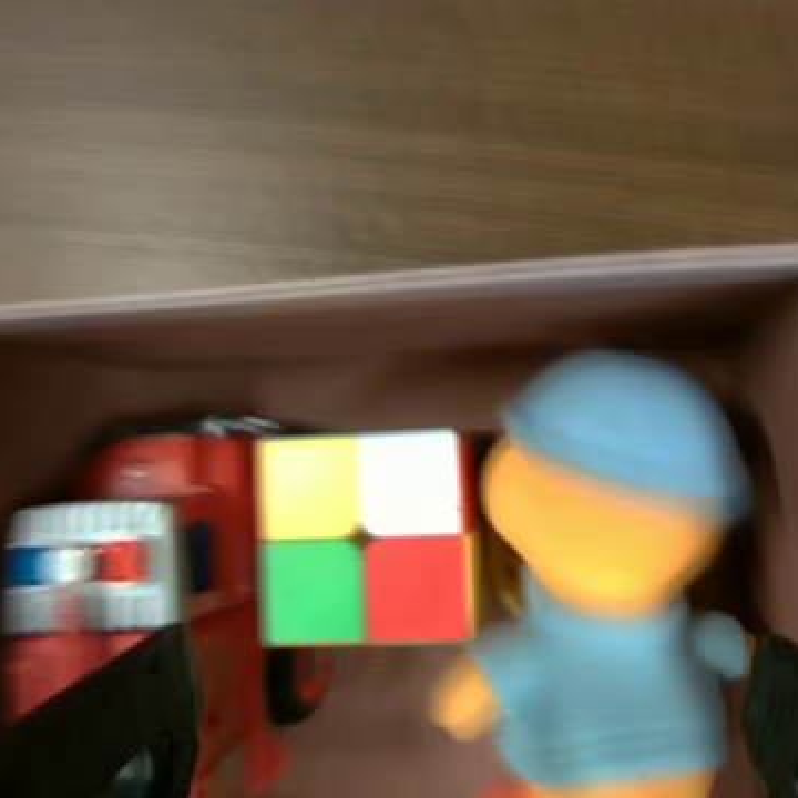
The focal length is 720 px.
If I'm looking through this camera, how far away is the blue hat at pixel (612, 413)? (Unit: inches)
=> 5.7 inches from the camera.
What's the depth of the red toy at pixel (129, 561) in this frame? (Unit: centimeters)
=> It's about 15.6 centimeters away.
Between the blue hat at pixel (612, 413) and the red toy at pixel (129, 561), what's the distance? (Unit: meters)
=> It comes to 0.109 meters.
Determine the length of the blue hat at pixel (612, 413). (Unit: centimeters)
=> About 4.5 centimeters, I think.
